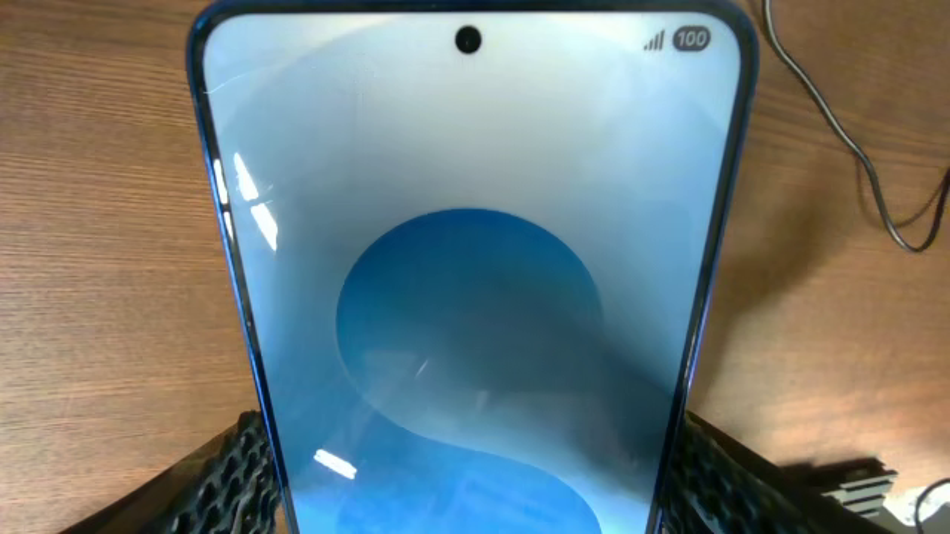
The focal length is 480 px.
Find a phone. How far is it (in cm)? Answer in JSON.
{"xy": [472, 150], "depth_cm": 7.1}
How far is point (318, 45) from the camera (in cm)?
6.6
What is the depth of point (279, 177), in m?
0.072
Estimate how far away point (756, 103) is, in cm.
32.2
